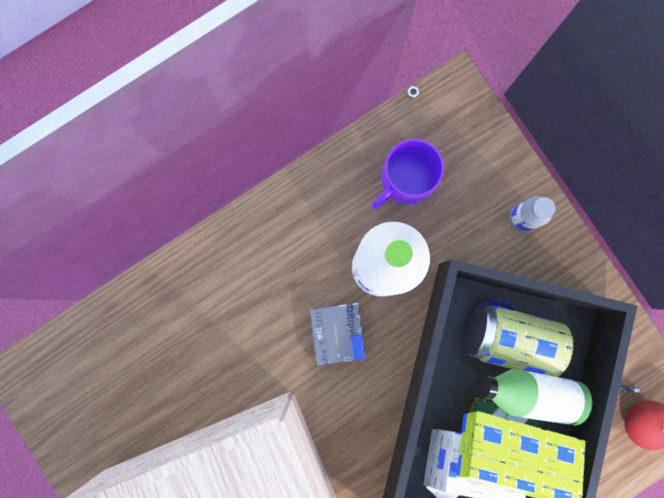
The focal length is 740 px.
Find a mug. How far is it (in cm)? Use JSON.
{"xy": [410, 173], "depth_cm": 113.9}
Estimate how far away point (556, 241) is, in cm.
113.5
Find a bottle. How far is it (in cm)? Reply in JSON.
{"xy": [532, 213], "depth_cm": 103.6}
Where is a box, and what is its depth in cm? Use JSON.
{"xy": [337, 334], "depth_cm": 109.5}
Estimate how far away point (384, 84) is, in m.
1.68
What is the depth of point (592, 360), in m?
1.09
